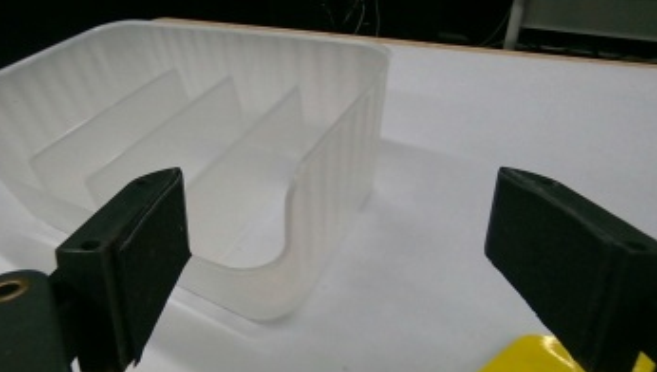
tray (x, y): (185, 139)
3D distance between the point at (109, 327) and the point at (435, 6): 171 cm
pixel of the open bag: not found
